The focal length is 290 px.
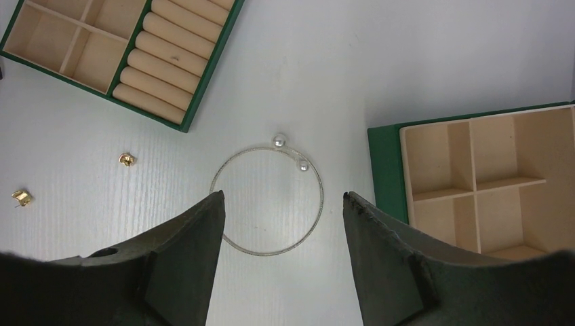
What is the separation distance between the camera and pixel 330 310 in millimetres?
305

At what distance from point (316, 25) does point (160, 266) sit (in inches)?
10.92

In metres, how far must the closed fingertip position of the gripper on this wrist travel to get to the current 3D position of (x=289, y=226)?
0.152

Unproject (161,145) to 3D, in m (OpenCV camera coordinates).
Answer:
(-0.117, -0.018, 0.275)

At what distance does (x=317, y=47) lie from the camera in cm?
29.0

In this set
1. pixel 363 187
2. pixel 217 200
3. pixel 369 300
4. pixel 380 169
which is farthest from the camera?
pixel 363 187

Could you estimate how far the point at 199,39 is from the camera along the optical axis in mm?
255

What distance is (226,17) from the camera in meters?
0.258

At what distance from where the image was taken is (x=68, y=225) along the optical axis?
267 millimetres

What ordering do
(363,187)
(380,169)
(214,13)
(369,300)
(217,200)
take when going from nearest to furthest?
1. (369,300)
2. (217,200)
3. (214,13)
4. (380,169)
5. (363,187)

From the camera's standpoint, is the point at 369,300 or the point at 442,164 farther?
the point at 442,164

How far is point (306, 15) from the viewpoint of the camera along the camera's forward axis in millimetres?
287

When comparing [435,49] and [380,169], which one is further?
[435,49]

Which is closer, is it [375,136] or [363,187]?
[375,136]

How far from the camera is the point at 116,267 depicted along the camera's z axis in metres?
0.055

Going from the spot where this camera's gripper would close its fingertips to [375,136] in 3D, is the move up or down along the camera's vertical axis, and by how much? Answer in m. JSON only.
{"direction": "up", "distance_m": 0.043}

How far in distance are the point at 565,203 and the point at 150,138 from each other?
1.296ft

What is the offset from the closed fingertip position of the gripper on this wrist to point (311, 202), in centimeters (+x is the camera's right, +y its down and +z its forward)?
(2.7, 2.1, 14.7)

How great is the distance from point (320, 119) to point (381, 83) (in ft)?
0.244

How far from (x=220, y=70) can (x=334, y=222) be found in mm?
188

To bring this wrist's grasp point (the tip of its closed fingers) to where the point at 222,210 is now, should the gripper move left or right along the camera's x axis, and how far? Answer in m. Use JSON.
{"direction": "left", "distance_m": 0.029}

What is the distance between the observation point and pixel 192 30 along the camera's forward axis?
25.5 centimetres

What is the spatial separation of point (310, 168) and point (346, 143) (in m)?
0.045

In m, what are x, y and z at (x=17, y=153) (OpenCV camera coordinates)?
(-0.239, -0.010, 0.259)

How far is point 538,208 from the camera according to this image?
30.2cm

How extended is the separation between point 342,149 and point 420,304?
0.787ft

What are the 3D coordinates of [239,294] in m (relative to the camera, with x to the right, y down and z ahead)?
(-0.046, 0.130, 0.291)
